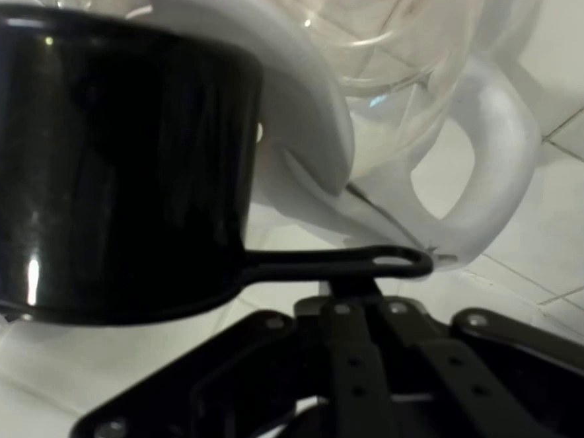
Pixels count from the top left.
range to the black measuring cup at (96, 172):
99 mm
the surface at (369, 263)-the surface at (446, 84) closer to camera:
the surface at (369, 263)
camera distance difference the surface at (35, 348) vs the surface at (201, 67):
167 mm
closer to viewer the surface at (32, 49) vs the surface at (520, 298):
the surface at (32, 49)
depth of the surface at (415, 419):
91 mm
